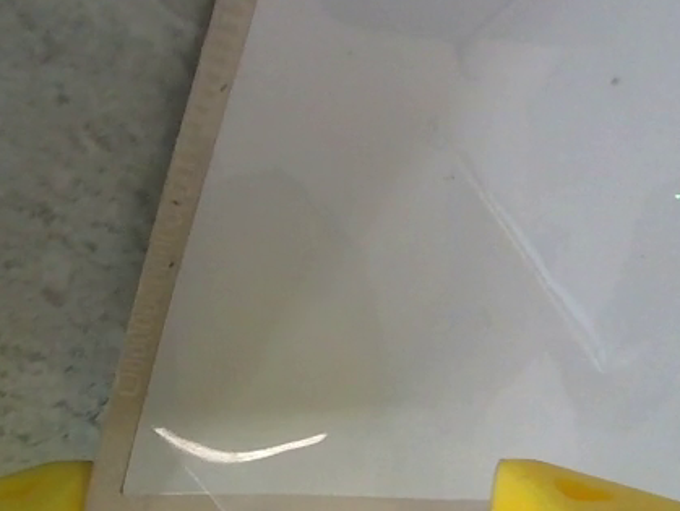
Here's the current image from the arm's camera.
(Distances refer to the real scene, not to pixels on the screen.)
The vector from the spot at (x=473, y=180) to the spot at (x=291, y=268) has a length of 3.2 centimetres.
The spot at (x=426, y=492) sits 12.3 centimetres from the camera.
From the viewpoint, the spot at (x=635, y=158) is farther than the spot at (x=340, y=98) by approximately 2.5 centimetres.
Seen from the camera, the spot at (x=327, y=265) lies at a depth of 9.6 centimetres.
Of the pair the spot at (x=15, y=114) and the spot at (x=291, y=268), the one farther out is the spot at (x=291, y=268).
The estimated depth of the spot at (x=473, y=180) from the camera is 10.1 centimetres.
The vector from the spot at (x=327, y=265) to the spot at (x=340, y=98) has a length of 2.5 centimetres.
